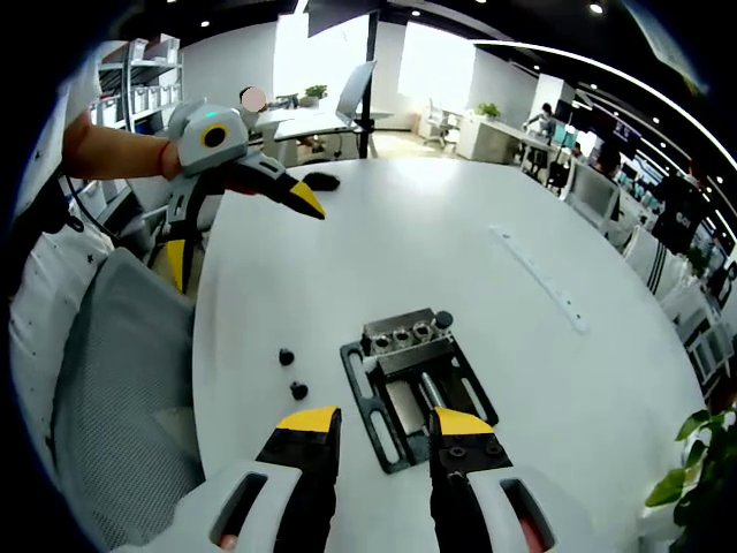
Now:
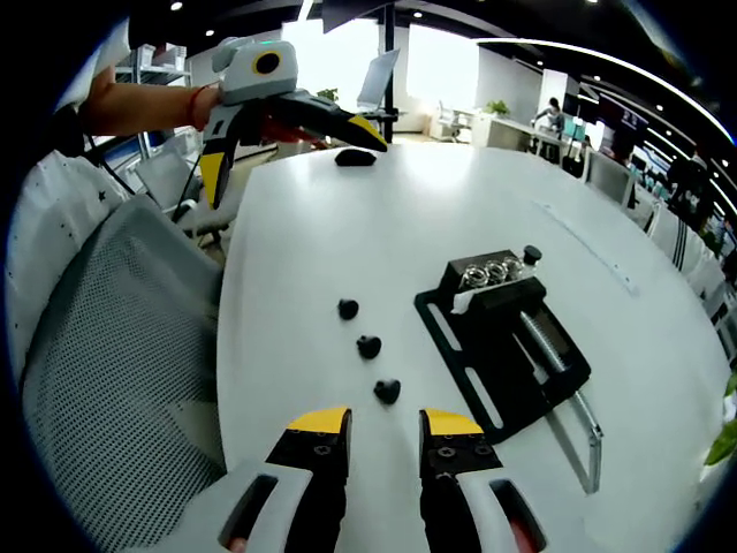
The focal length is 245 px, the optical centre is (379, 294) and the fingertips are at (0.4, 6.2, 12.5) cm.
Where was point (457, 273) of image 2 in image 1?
[369, 337]
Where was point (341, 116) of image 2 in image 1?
[285, 184]
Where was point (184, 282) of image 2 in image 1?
[164, 319]
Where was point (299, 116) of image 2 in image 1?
[252, 180]
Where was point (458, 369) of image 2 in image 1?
[366, 413]
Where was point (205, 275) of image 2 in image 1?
[181, 313]
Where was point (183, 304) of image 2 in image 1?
[164, 334]
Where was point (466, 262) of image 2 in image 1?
[379, 326]
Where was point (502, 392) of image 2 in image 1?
[399, 436]
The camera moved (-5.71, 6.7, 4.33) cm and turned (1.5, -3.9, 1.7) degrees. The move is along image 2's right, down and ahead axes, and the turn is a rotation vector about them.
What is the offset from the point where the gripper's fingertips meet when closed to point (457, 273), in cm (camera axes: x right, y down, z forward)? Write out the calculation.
Match in image 1: (369, 337)
Lens distortion: small
Without the rotation = (369, 337) rotated by (-1.5, 3.9, -1.7) degrees = (387, 344)
Shift in y = 344 - 273 = 71 px
Pixels from centre = 344 - 294 = 50 px
Depth = (focal length · move down - pixels from centre · move ahead) / shift = (245 · 6.7 - 50 · 4.33) / 71 = (1641.5 - 216.5) / 71 = 1425 / 71 = 20.1 cm
Right of the camera ≈ 6.6 cm
Down from the camera ≈ -1.8 cm
Offset = (right, down, depth) - fingertips = (6.6, -1.8, 20.1) - (0.4, 6.2, 12.5) = (6.2, -8.0, 7.6) cm
Between the fingers? no
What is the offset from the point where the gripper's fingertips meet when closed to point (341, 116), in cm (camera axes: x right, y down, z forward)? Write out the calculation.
Match in image 1: (285, 184)
Lens distortion: too large to triangulate
Depth by eye ≈ 18.4 cm
Right of the camera ≈ -3.6 cm
Down from the camera ≈ -16.8 cm
Offset = (right, down, depth) - fingertips = (-3.6, -16.8, 18.4) - (0.4, 6.2, 12.5) = (-4.0, -23.0, 5.9) cm
Between the fingers? no
